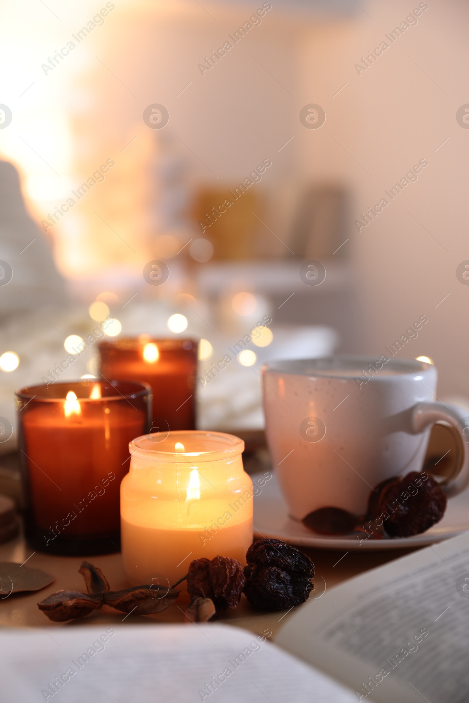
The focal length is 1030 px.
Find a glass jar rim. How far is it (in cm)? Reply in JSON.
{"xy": [85, 384], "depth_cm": 54.9}
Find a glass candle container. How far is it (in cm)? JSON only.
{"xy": [77, 460], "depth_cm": 50.8}
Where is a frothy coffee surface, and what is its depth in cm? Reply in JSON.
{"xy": [347, 367], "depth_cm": 59.2}
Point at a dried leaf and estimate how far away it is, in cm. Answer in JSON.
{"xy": [141, 599], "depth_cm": 45.3}
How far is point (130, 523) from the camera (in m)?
0.474
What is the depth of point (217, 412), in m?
0.789
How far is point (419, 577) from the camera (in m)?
0.432
